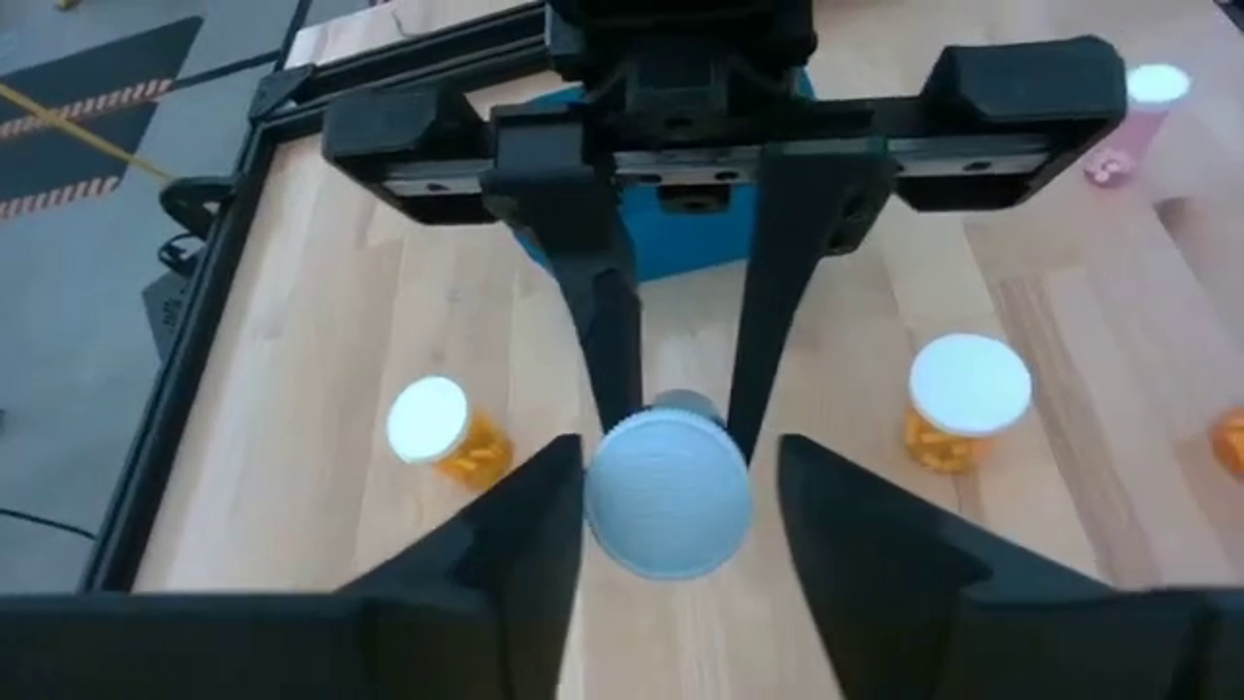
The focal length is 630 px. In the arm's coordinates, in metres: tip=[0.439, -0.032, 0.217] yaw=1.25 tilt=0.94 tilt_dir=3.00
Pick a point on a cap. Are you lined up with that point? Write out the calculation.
Cap: pixel (667, 500)
Going straight down, the gripper lands at: (685, 466)
Gap right in the image ≈ -0.003 m
Gap up in the image ≈ -0.007 m
Image right, in the arm's axes = (cos(yaw), sin(yaw)) = (cos(1.25), sin(1.25)) = (0.315, 0.949)
Image up, in the arm's axes = (-sin(yaw), cos(yaw)) = (-0.949, 0.315)
Move = gap right × image right + gap up × image up = -0.003 × (0.315, 0.949) + (-0.007) × (-0.949, 0.315) = (0.006, -0.005) m
New position = tip + move = (0.439, -0.032) + (0.006, -0.005) = (0.445, -0.037) m
Length of the move = √(0.006² + (-0.005)²) = 0.008 m
Lined up (within 0.02 m)? 0.008 < 0.02, so yes
